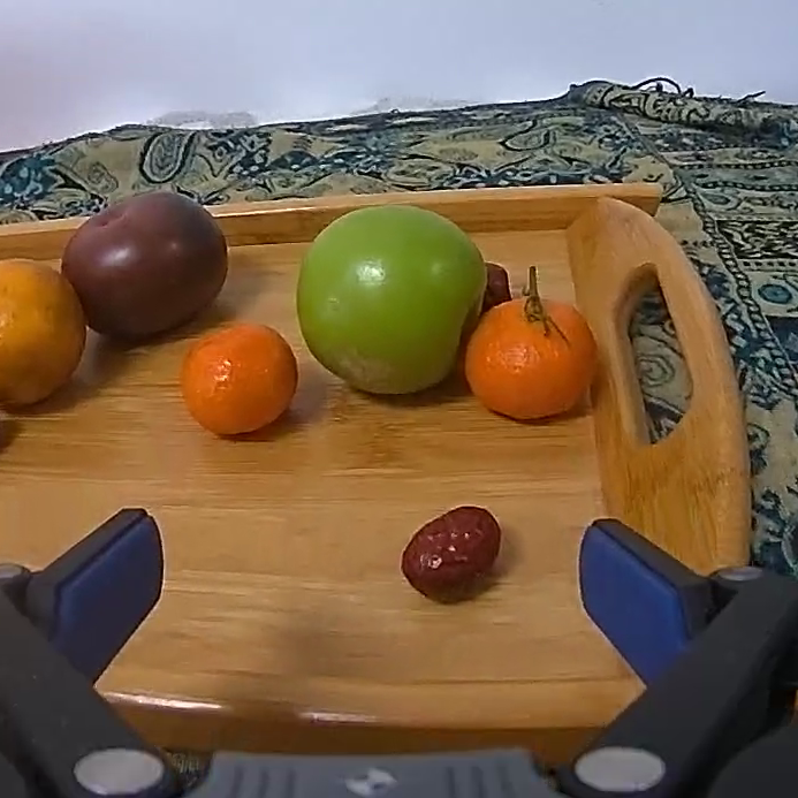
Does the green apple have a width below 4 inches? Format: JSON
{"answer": true}
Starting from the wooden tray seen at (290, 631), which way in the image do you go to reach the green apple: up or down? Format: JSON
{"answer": "up"}
